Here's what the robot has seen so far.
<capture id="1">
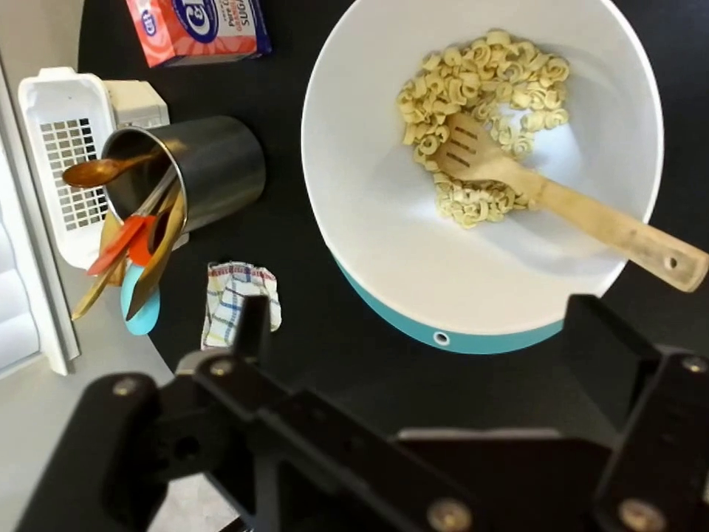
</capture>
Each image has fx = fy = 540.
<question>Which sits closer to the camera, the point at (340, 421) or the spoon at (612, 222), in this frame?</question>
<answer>The point at (340, 421).</answer>
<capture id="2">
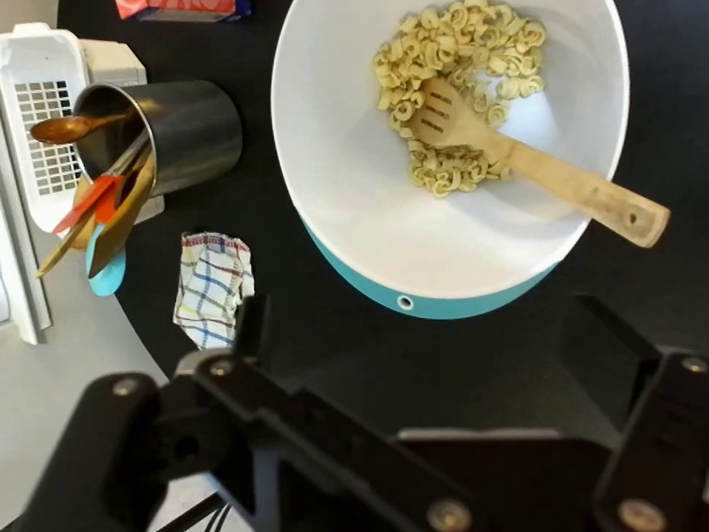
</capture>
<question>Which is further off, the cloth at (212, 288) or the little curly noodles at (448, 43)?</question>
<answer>The cloth.</answer>
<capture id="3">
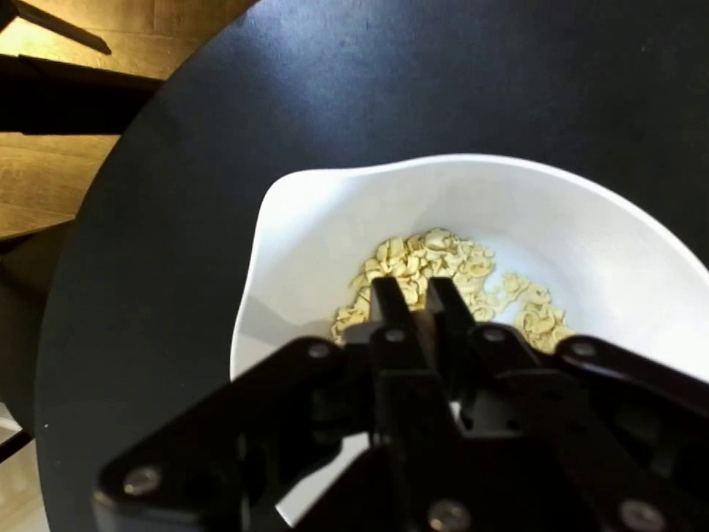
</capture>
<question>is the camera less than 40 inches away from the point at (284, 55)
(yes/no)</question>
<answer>Yes.</answer>
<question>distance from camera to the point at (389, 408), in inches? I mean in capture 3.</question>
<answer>3.8 inches.</answer>
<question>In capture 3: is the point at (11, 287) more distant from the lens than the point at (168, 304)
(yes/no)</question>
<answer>Yes.</answer>
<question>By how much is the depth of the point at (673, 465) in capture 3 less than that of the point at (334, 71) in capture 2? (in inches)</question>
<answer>15.2 inches.</answer>
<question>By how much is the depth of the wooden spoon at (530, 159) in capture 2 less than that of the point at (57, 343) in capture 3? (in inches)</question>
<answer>5.9 inches.</answer>
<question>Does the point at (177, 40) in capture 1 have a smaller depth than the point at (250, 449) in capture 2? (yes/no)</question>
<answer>No.</answer>
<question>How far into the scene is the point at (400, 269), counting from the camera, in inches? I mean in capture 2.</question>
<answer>19.4 inches.</answer>
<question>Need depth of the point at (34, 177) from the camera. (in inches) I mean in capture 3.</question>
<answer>62.0 inches.</answer>
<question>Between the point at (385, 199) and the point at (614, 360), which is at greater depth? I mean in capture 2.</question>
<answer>The point at (385, 199).</answer>
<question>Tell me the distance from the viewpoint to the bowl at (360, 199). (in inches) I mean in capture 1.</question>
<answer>20.9 inches.</answer>
